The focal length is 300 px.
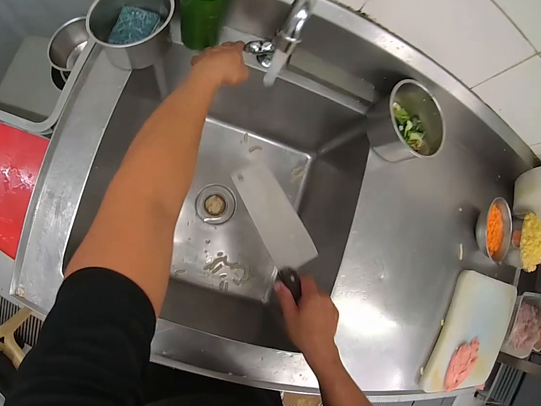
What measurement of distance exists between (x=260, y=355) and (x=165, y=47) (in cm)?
64.0

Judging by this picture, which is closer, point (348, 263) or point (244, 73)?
point (244, 73)

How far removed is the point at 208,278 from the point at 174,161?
630 mm

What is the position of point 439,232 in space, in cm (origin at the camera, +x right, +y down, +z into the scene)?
(42.4, 7.5, 64.6)

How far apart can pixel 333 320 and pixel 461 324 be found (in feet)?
1.575

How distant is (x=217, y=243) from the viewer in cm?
87.3

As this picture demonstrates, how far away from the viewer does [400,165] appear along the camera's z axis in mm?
616

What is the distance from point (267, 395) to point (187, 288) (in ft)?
1.324

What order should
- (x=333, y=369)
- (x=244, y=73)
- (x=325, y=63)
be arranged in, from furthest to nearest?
(x=325, y=63) → (x=244, y=73) → (x=333, y=369)

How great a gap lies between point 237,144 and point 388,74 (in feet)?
1.684

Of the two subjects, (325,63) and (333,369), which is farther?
(325,63)

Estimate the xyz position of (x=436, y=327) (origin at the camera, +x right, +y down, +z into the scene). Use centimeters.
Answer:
(43.6, 31.7, 62.6)

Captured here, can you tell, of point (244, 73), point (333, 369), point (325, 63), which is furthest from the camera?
point (325, 63)

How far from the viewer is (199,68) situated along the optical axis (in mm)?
364

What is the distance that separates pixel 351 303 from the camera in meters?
0.567

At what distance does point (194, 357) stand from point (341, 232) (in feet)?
1.237

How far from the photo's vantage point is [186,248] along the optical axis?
83.9 centimetres

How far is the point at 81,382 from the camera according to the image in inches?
5.17

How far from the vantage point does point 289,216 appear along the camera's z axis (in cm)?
50.0

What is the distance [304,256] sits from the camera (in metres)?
0.495

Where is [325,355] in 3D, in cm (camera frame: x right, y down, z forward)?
(8.7, 22.0, 38.6)

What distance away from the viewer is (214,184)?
88.2 centimetres

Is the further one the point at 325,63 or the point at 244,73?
the point at 325,63
